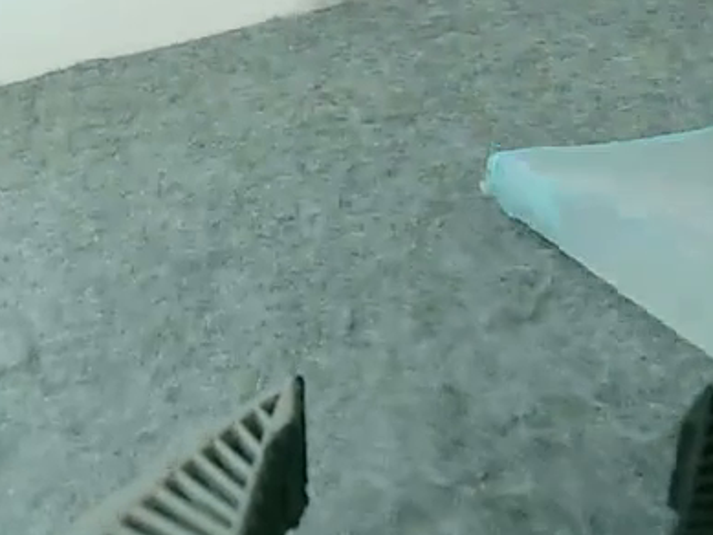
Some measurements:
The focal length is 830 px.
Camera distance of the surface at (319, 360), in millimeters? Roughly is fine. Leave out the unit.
308
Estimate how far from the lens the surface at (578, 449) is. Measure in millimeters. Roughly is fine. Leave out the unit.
266
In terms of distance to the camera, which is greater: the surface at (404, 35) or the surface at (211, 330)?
surface at (404, 35)
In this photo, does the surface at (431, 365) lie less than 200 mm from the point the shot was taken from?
no
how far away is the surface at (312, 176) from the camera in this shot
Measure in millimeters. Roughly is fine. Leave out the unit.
376
